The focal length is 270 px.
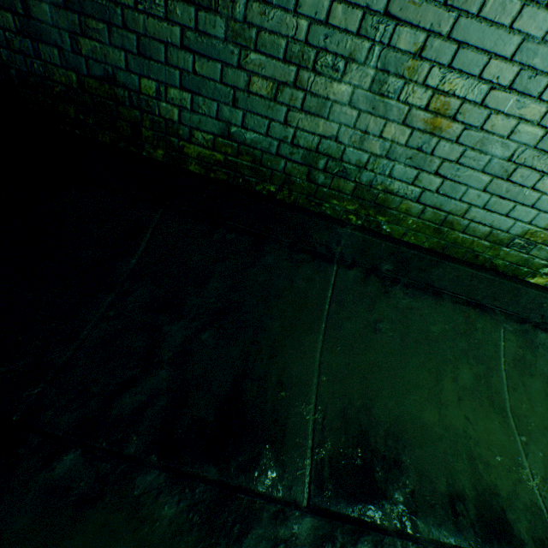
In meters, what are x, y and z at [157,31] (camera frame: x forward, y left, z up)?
(1.42, 0.61, 1.26)

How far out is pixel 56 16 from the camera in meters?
1.46

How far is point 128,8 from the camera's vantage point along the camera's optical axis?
4.54 ft

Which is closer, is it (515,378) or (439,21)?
(439,21)

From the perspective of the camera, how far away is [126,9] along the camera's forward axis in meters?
1.39

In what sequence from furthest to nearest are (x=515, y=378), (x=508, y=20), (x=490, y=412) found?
(x=515, y=378), (x=490, y=412), (x=508, y=20)

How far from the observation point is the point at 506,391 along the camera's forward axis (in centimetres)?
177

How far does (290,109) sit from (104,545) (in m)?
2.14

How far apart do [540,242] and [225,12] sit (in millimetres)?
2284

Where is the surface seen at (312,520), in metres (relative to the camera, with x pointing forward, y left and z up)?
(1.23, -0.17, -1.11)

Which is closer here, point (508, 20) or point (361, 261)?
point (508, 20)

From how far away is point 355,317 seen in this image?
1811 mm

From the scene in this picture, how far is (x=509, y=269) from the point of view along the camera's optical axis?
1.94 metres

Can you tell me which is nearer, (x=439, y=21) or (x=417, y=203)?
(x=439, y=21)

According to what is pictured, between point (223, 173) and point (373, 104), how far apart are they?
98cm

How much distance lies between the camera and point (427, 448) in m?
1.46

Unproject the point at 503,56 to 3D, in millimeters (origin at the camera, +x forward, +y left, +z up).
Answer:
(1269, -1060, 1005)

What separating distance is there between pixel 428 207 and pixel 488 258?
2.01ft

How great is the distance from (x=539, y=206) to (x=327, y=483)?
1955 millimetres

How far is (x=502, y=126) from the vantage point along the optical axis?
4.70 ft

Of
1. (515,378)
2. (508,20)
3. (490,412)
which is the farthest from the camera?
(515,378)

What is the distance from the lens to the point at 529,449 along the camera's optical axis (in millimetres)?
1586

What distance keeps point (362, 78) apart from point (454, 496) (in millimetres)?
2125
